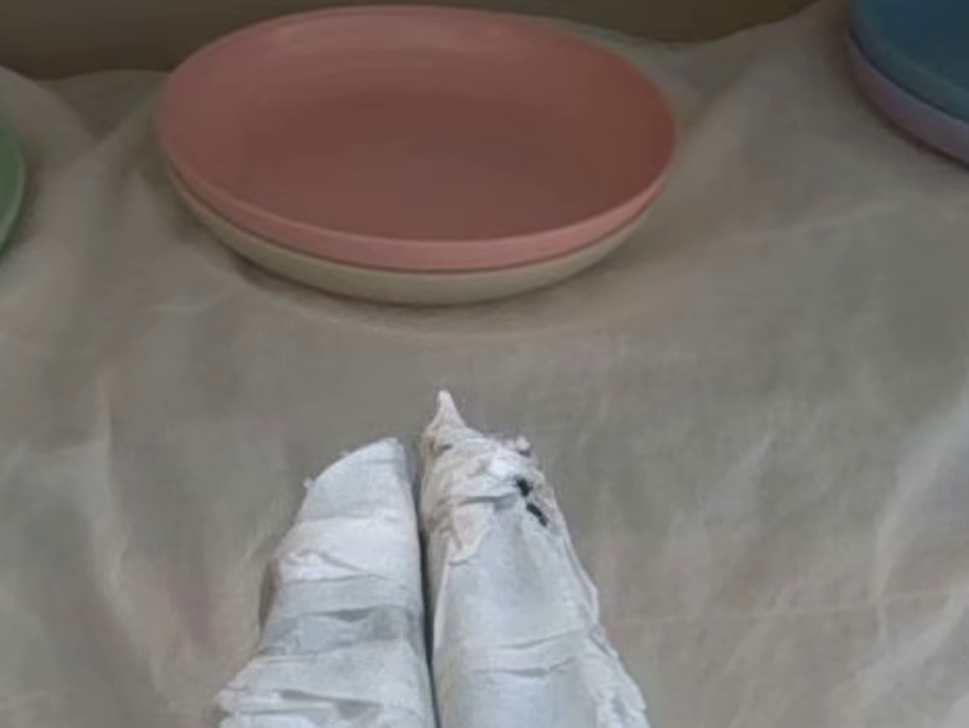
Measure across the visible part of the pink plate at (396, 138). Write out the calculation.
Actual size ~ 18.5 cm
Edge pixels: (160, 138), (674, 138)
Apparent size = 674 - 160 = 514 px
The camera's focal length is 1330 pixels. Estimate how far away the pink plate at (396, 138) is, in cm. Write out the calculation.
Distance from the camera = focal length * actual size / apparent size = 1330 * 18.5 / 514 = 47.9 cm
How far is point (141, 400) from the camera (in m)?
0.434
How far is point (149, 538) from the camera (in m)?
0.439
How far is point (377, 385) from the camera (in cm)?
43.5
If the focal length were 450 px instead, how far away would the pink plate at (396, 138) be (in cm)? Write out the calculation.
Distance from the camera = focal length * actual size / apparent size = 450 * 18.5 / 514 = 16.2 cm
